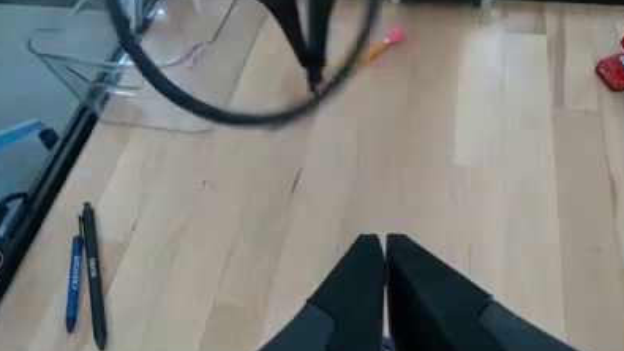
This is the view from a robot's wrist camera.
The approach-axis offset between the TCP and the black pen seen at (97,301) is 266 millimetres.
The vertical component of the black pen seen at (97,301)'s offset from the gripper axis, in the wrist image, is 196 millimetres down.
Measured sideways from the fingers, the position of the black pen seen at (97,301) is 217 millimetres left.
